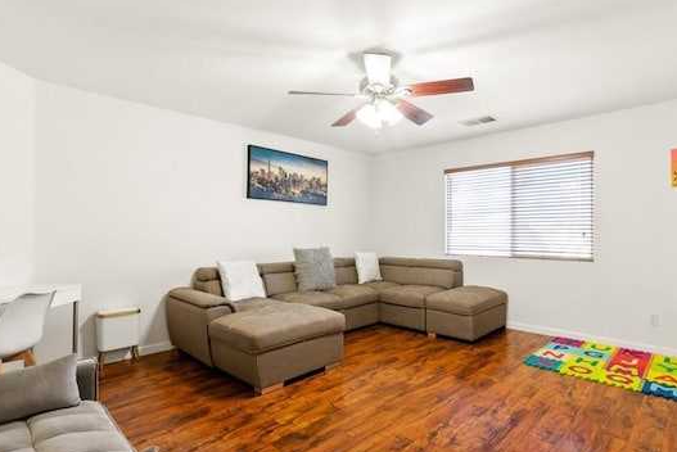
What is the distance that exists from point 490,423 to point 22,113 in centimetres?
427

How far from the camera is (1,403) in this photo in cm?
152

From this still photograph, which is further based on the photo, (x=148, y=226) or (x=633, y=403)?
(x=148, y=226)

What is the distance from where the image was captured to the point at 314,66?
2798 millimetres

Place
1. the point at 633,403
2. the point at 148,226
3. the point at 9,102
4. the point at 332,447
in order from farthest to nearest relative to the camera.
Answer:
the point at 148,226 > the point at 9,102 > the point at 633,403 > the point at 332,447

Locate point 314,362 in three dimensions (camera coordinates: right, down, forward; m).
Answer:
(-0.20, 1.16, 3.07)

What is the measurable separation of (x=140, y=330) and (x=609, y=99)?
515cm

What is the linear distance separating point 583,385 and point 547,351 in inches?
32.7

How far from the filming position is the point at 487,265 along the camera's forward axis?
4.73m

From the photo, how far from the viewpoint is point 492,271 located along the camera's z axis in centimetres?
468

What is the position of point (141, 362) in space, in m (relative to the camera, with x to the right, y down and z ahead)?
(-1.87, 1.31, 3.52)

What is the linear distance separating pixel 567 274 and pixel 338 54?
3512mm

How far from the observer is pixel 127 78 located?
3.14 meters

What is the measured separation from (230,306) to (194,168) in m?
1.71

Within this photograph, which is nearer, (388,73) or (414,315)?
(388,73)

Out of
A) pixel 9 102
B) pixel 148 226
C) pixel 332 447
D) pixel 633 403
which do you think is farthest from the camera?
pixel 148 226

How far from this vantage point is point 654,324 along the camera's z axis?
3.48 meters

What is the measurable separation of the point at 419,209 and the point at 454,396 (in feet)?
10.7

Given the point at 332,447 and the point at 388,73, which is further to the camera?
the point at 388,73

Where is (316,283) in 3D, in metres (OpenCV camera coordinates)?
(-0.27, 0.73, 4.62)

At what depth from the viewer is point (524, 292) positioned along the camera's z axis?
437 centimetres

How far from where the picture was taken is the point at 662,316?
11.3 feet

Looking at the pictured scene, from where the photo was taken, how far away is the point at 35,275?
10.4 feet
